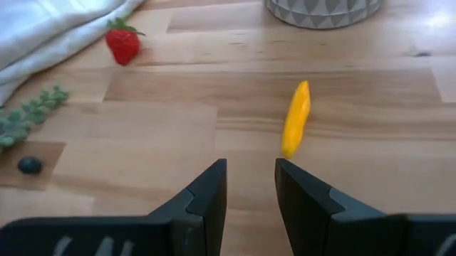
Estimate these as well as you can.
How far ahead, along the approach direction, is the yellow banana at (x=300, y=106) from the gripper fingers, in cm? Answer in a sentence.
The gripper's remaining advance to be level with the yellow banana at (x=300, y=106) is 7.4 centimetres.
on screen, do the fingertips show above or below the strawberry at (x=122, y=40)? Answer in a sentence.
In the photo, the fingertips are below the strawberry at (x=122, y=40).
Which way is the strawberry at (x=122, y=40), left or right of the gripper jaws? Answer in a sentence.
To line up with the strawberry at (x=122, y=40), the gripper must shift left.
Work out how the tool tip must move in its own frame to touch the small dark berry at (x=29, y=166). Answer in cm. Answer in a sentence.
Move the gripper 18.2 centimetres left, 4.1 centimetres down and 7.3 centimetres forward.
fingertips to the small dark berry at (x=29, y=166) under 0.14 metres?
No.
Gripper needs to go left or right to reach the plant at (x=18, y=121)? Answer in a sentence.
To bring the tool in line with the plant at (x=18, y=121), nudge it left.
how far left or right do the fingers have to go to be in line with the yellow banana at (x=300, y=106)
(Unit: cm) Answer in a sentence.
The off-center distance of the yellow banana at (x=300, y=106) from the gripper centerline is 4.0 centimetres right.
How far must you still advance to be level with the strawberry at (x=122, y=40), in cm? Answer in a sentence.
The axial distance from the jaws to the strawberry at (x=122, y=40) is 14.9 centimetres.
